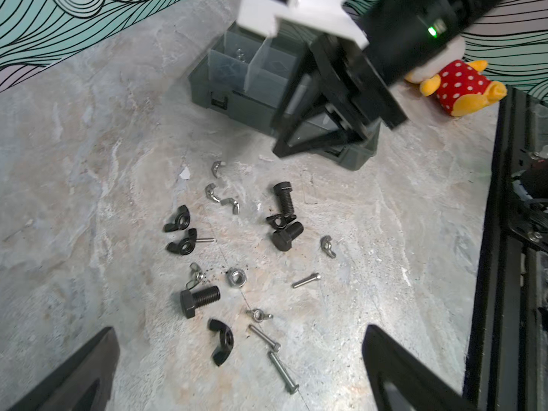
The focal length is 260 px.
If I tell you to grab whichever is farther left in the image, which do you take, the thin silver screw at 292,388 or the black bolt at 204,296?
the black bolt

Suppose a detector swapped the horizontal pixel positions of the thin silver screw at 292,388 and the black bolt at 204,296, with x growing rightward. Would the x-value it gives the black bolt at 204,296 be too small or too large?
too large

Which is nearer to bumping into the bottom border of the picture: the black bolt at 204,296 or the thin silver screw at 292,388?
the thin silver screw

